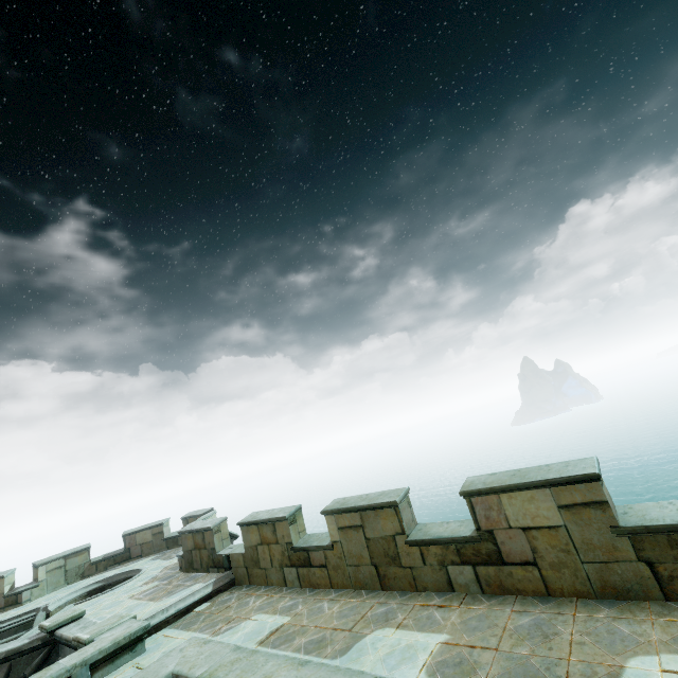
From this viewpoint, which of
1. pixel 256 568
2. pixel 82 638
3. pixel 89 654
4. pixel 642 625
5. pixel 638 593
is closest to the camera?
pixel 642 625

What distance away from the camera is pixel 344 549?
8250 millimetres

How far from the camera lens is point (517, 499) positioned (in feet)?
19.8

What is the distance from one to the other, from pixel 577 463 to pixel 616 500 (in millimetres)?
81211

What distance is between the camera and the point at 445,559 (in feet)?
22.1

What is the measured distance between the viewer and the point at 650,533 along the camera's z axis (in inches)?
195

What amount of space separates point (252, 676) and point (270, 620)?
3325 millimetres

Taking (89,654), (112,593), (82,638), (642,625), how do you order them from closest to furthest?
1. (642,625)
2. (89,654)
3. (82,638)
4. (112,593)

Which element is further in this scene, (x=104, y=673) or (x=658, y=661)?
(x=104, y=673)

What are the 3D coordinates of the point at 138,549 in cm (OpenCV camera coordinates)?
(-1090, 1142, 1841)

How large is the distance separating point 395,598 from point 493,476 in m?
3.31

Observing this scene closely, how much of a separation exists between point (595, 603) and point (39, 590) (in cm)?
2219

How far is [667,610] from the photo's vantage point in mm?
4633

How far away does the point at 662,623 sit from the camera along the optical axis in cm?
443

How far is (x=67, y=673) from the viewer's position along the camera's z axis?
6.88m

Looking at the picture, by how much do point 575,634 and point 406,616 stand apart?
2.81 metres

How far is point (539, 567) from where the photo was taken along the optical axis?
227 inches

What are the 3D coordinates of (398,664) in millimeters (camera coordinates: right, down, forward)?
(897, 4884, 5082)

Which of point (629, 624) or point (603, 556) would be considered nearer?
point (629, 624)

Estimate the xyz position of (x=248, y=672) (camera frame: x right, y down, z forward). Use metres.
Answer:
(-1.32, 4.86, 4.95)

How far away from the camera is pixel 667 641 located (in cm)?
414

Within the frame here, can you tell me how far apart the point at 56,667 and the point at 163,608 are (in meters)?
2.47
